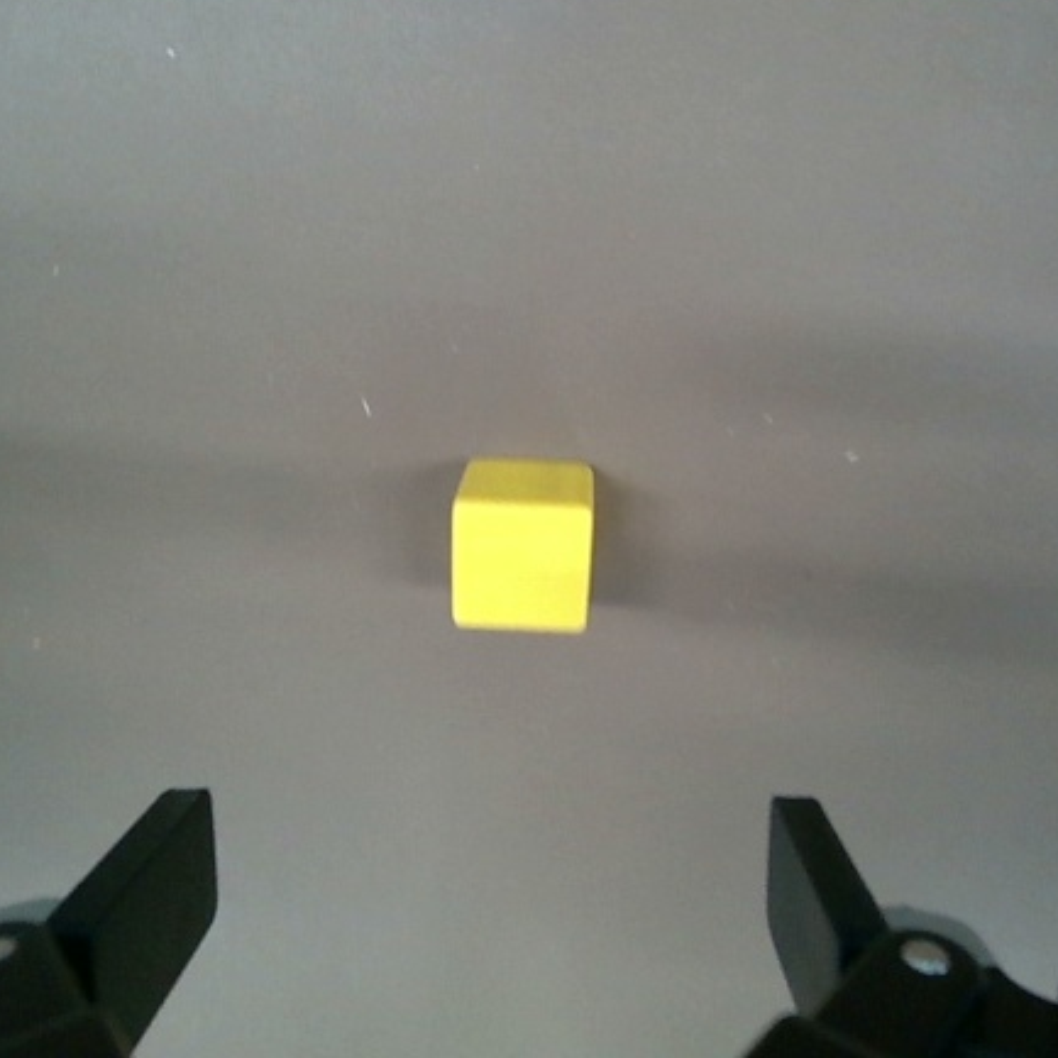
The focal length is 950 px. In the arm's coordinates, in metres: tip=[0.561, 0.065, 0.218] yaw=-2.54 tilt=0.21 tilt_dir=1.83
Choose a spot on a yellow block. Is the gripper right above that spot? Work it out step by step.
Yellow block: pixel (521, 509)
Spot straight below the gripper: (569, 451)
Error right in the image ~ -0.015 m
Error up in the image ~ -0.007 m
Image right, in the arm's axes = (cos(yaw), sin(yaw)) = (cos(-2.54), sin(-2.54)) = (-0.824, -0.566)
Image up, in the arm's axes = (-sin(yaw), cos(yaw)) = (0.566, -0.824)
Move = error right * image right + error up * image up = -0.015 * (-0.824, -0.566) + (-0.007) * (0.566, -0.824) = (0.008, 0.014) m
Target = tip + move = (0.561, 0.065) + (0.008, 0.014) = (0.569, 0.079) m
Length of the move = sqrt(0.008**2 + 0.014**2) = 0.016 m
Lined up (within 0.02 m)? 0.016 < 0.02, so yes
